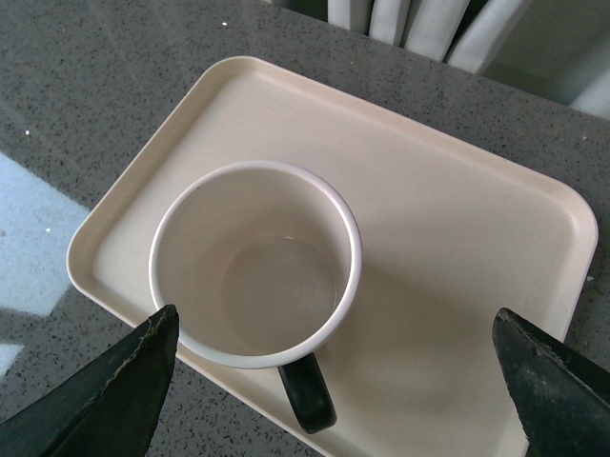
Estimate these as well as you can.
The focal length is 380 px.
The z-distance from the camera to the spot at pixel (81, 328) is 24.5 cm.
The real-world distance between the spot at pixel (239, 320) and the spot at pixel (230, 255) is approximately 4.2 cm.
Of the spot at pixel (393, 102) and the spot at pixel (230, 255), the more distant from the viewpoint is the spot at pixel (393, 102).
